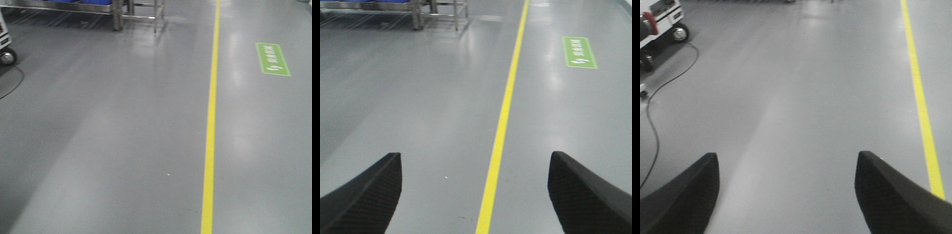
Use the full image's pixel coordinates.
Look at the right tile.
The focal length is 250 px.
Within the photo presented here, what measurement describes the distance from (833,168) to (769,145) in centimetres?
38.2

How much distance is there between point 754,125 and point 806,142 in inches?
13.98

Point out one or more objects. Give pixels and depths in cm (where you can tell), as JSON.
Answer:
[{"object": "red bracket", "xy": [654, 24], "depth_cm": 101.3}, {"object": "black cable", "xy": [657, 140]}]

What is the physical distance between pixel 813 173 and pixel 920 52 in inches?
58.43

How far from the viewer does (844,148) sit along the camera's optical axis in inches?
54.77

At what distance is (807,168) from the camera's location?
130.6cm

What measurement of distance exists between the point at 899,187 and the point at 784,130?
1.42 metres

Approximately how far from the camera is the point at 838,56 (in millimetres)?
2074

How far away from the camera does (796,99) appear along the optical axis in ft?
5.59

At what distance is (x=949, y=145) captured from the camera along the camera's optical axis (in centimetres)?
138.5

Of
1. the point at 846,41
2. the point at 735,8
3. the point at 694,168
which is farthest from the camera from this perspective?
the point at 735,8

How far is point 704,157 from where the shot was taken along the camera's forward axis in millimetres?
116

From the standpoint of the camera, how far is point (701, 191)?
0.10 meters

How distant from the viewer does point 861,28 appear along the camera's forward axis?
2.43m

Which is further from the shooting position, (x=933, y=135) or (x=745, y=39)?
(x=745, y=39)

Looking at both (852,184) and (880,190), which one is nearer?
(880,190)

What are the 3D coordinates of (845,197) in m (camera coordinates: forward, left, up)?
(1.186, -0.233, -0.379)

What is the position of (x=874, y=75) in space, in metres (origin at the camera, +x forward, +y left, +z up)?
(1.873, -0.590, 0.317)
